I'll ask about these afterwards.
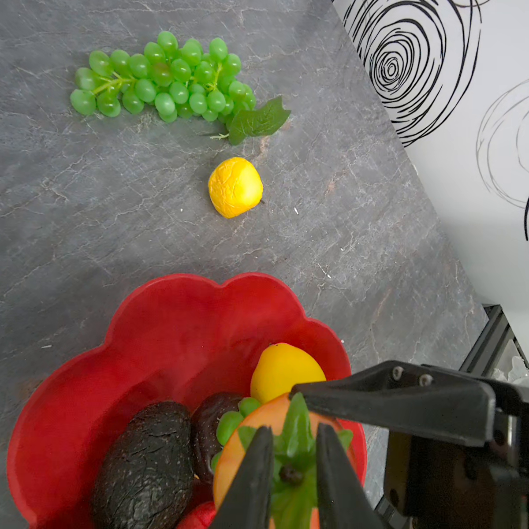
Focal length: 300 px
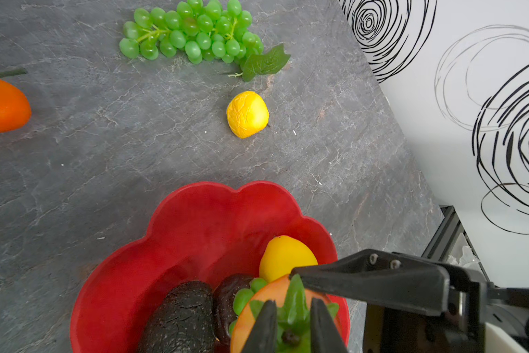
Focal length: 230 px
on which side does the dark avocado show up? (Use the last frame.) Left
